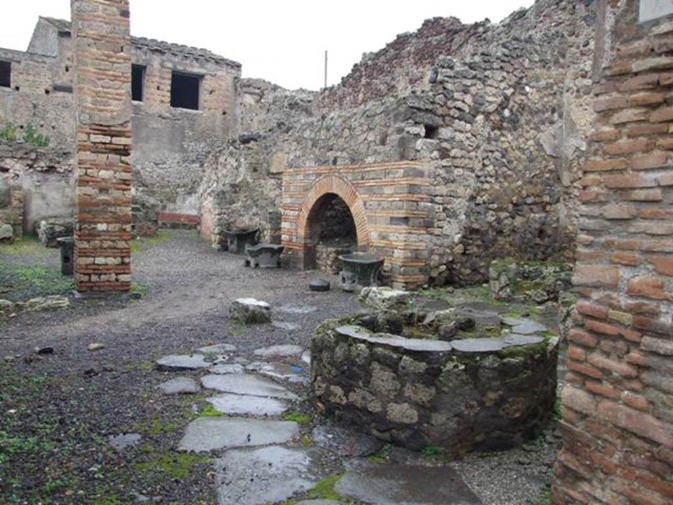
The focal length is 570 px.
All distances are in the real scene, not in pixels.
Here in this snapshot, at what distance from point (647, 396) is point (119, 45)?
7.42m

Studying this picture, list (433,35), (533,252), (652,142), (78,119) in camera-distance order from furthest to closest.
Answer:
(433,35) > (533,252) > (78,119) > (652,142)

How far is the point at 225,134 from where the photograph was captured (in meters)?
24.5

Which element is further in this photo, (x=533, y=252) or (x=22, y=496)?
(x=533, y=252)

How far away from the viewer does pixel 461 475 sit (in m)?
3.18

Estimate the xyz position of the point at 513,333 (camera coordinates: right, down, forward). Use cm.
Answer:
(124, 57, 399)

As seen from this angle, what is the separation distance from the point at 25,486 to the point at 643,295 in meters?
2.93

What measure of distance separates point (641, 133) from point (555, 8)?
31.7ft

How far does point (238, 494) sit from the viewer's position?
283cm

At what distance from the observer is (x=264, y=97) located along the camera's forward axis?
2350 centimetres

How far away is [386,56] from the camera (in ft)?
51.9

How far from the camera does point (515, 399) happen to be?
3.50 meters

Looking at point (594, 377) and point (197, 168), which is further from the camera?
point (197, 168)

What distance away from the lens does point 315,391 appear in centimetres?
402

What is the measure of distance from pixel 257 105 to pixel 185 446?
21.6 metres

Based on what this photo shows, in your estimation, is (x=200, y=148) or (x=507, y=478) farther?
(x=200, y=148)

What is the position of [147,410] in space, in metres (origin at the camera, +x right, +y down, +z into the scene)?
(-1.27, 1.07, 3.85)

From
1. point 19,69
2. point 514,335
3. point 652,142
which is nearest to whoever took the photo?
point 652,142

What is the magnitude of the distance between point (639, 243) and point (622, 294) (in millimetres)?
232

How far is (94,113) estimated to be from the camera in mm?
7441

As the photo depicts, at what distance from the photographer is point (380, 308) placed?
24.1ft

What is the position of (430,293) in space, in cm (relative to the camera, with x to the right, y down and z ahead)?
(144, 62, 873)

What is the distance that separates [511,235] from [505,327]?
5.68m
